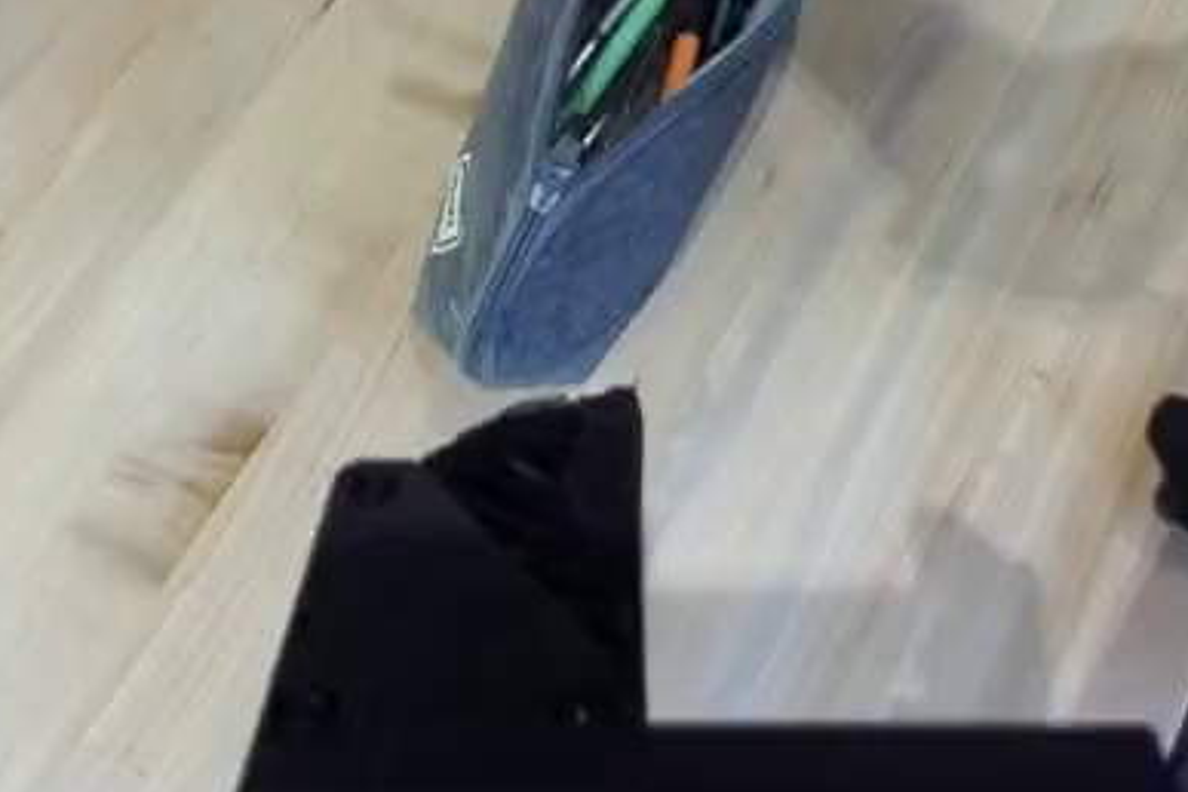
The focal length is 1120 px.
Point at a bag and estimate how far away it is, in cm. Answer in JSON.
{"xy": [563, 225], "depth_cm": 38.0}
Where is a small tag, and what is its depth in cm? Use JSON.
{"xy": [452, 198], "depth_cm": 42.7}
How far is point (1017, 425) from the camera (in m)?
0.449
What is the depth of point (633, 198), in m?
0.394
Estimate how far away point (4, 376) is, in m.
0.447
